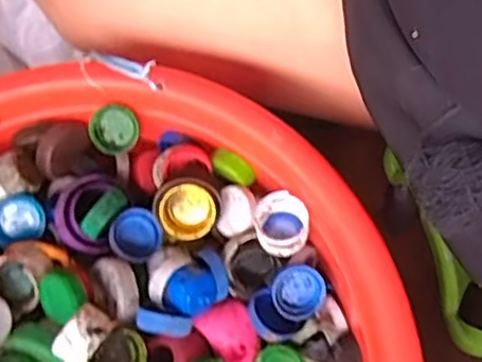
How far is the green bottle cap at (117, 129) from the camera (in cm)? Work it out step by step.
Opposite edges: (87, 129), (141, 129)
True span ≈ 3.4 cm
Span in pixels = 141 - 87 = 54 px
Focal length ≈ 690 px
Distance from the camera = focal length * true span / span in pixels = 690 * 3.4 / 54 = 43.4 cm
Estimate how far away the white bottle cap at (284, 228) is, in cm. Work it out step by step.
Opposite edges: (281, 190), (281, 257)
True span ≈ 4.0 cm
Span in pixels = 257 - 190 = 67 px
Distance from the camera = focal length * true span / span in pixels = 690 * 4.0 / 67 = 41.2 cm
